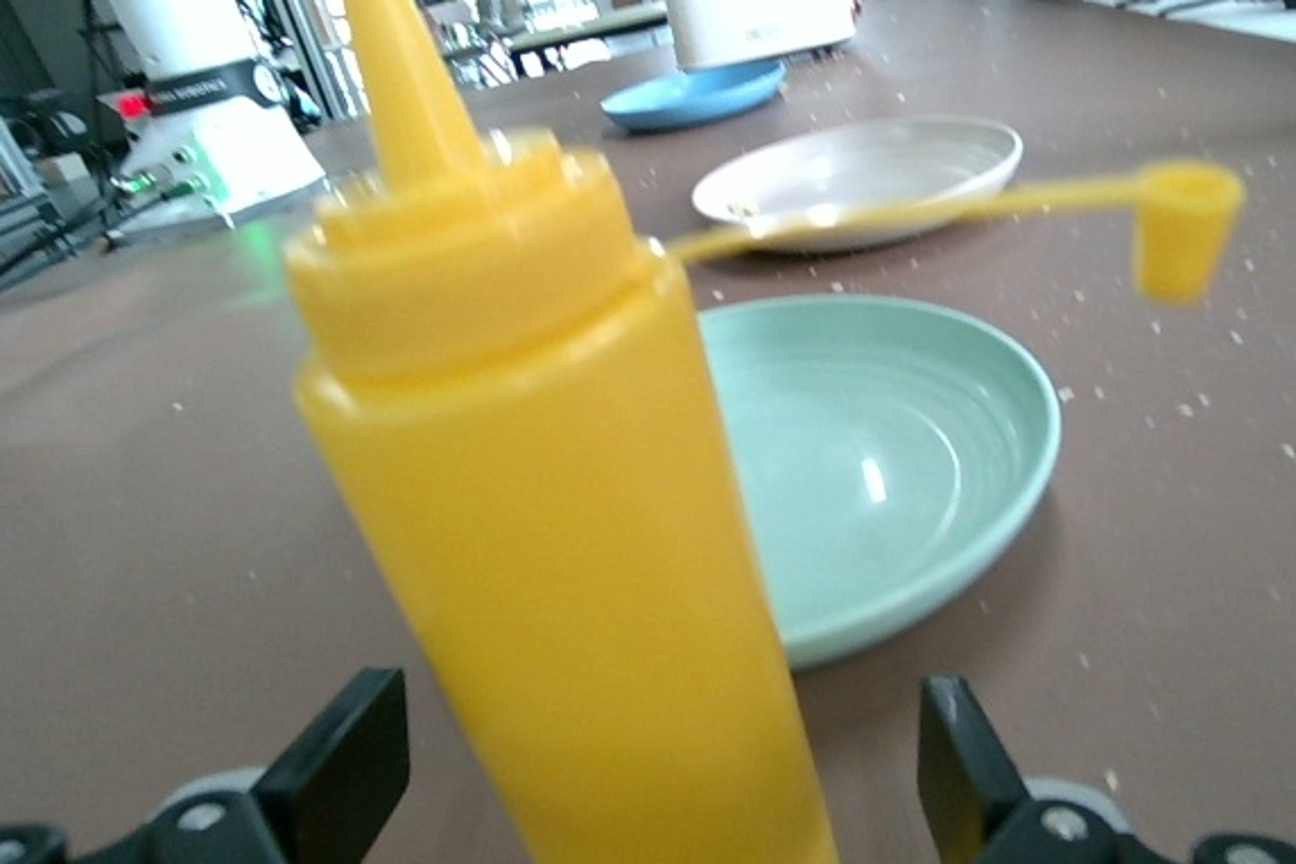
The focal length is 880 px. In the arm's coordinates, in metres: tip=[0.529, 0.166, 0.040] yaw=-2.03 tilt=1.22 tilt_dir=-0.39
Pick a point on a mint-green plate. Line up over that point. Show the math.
Mint-green plate: at (892, 426)
Where the gripper would land: (726, 847)
Gap right in the image ≈ 0.062 m
Gap up in the image ≈ 0.142 m
Image right, in the arm's axes = (cos(yaw), sin(yaw)) = (cos(-2.03), sin(-2.03)) = (-0.443, -0.896)
Image up, in the arm's axes = (-sin(yaw), cos(yaw)) = (0.896, -0.443)
Move = gap right × image right + gap up × image up = 0.062 × (-0.443, -0.896) + 0.142 × (0.896, -0.443) = (0.100, -0.118) m
Goal = tip + move = (0.529, 0.166) + (0.100, -0.118) = (0.629, 0.048) m
Length of the move = √(0.100² + (-0.118)²) = 0.155 m
Lined up to begin with (within 0.02 m)? 0.155 ≥ 0.02, so no
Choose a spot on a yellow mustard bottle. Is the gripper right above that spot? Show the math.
Yellow mustard bottle: at (505, 392)
Where the gripper would land: (726, 847)
Gap right in the image ≈ 0.007 m, after correcting for the viewing angle (in raw pixels, the point is left of the landing spot)
Gap up in the image ≈ -0.044 m, after correcting for the viewing angle (in raw pixels, the point is above the landing spot)
Image right, in the arm's axes = (cos(yaw), sin(yaw)) = (cos(-2.03), sin(-2.03)) = (-0.443, -0.896)
Image up, in the arm's axes = (-sin(yaw), cos(yaw)) = (0.896, -0.443)
Move = gap right × image right + gap up × image up = 0.007 × (-0.443, -0.896) + (-0.044) × (0.896, -0.443) = (-0.043, 0.013) m
Goal = tip + move = (0.529, 0.166) + (-0.043, 0.013) = (0.486, 0.179) m
Length of the move = √((-0.043)² + 0.013²) = 0.045 m
Lined up (within 0.02 m)? 0.045 ≥ 0.02, so no
